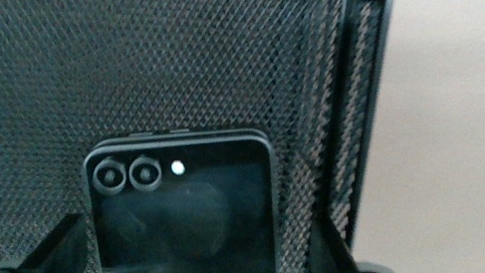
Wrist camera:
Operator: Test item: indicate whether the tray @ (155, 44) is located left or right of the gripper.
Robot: The tray @ (155, 44)? left.
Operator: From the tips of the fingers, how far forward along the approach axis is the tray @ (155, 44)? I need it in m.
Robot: The tray @ (155, 44): 0.101 metres.
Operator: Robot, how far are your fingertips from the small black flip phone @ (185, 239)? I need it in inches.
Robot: The gap is 0.4 inches.
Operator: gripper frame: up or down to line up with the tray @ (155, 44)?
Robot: The gripper should go up.
